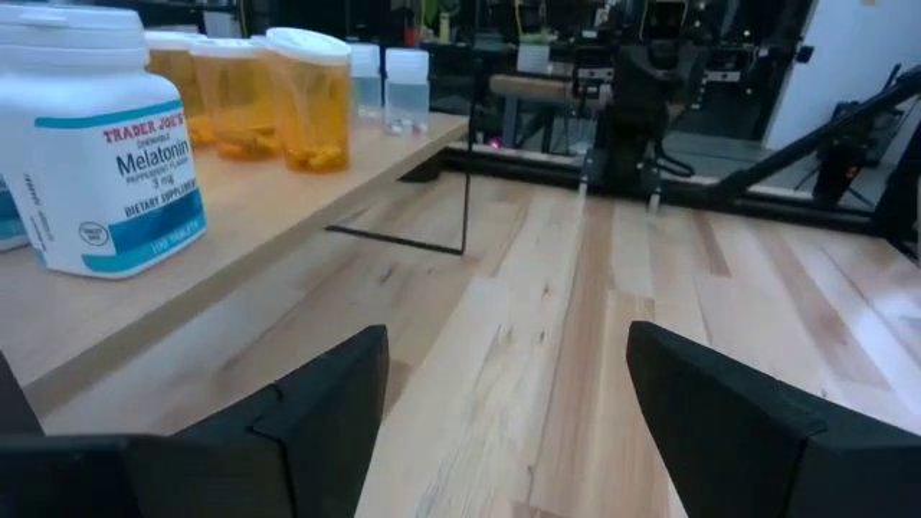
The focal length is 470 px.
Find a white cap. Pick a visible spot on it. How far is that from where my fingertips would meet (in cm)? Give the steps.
Where the fingertips would meet: pixel (508, 345), depth ≈ 11.0 cm
White cap: pixel (311, 48), depth ≈ 24.4 cm
Forward = object depth - fingertip depth = 24.4 - 11.0 = 13.4 cm
Right of the fingertips ≈ -9.1 cm
Down from the fingertips ≈ -13.3 cm
Total distance = √(forward² + right² + down²) = √(13.4² + (-9.1)² + (-13.3)²) = 21.0 cm
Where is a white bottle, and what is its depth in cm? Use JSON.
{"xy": [101, 171], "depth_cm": 14.5}
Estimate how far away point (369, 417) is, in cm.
9.0
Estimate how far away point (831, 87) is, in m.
3.07
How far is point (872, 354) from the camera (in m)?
0.40
